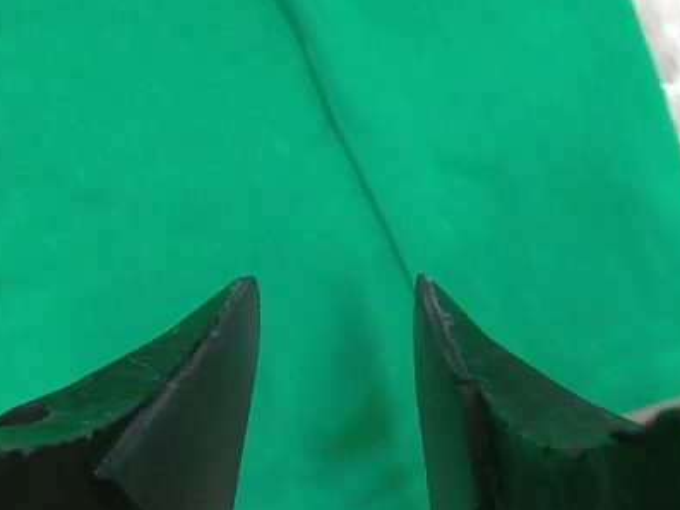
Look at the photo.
### i need the depth for the surface at <655, 320>
Around 24.3 centimetres

### Which is nearest the camera out of the surface at <185, 168> and the surface at <334, 406>?
The surface at <185, 168>

### the depth at the surface at <509, 177>?
Around 22.2 centimetres

### Which one is deeper in the image, the surface at <612, 327> or the surface at <107, 105>?
The surface at <612, 327>

### Say the depth of the surface at <213, 158>.
Around 20.7 centimetres

